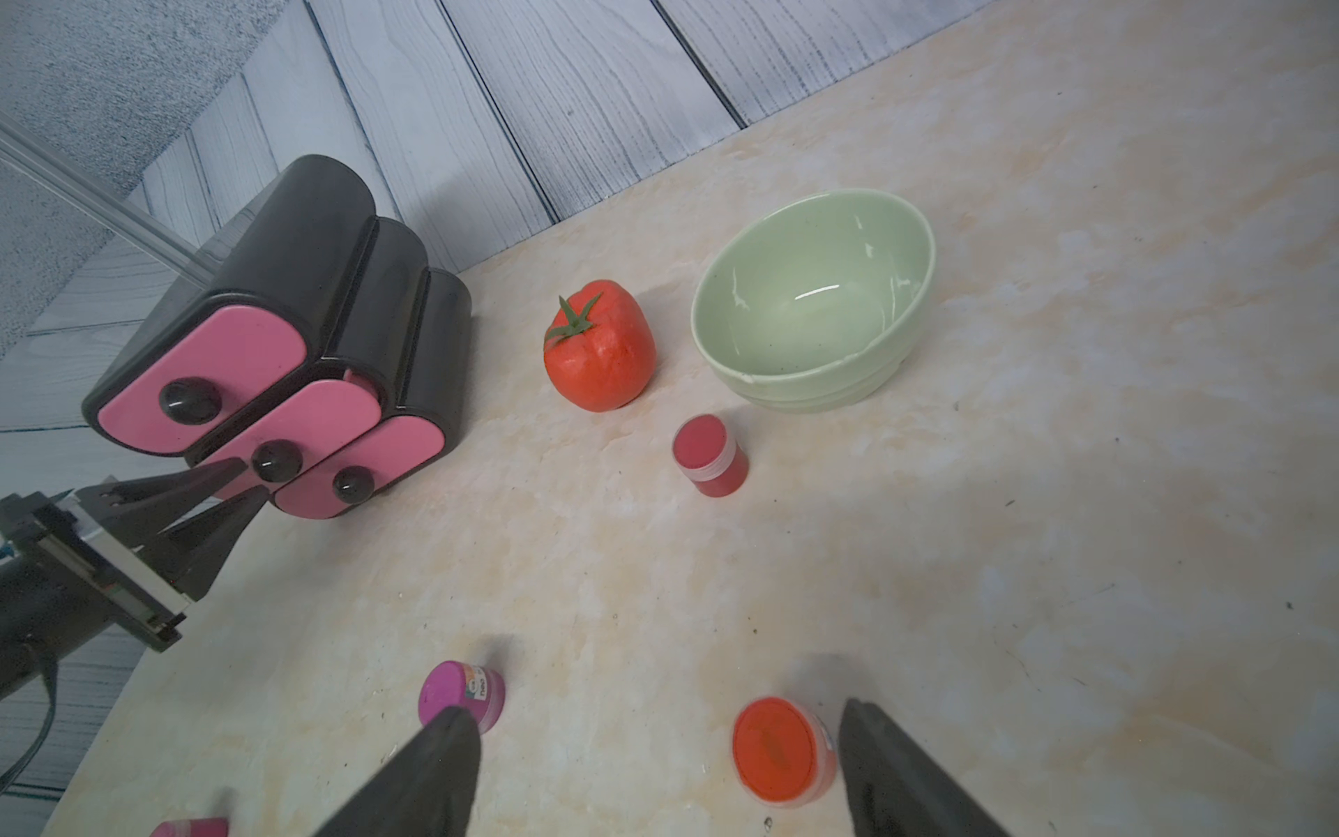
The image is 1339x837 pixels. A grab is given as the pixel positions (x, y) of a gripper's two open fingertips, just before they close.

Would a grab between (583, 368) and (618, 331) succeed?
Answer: No

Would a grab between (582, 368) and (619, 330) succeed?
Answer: No

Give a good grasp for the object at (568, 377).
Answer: [[552, 398], [651, 302]]

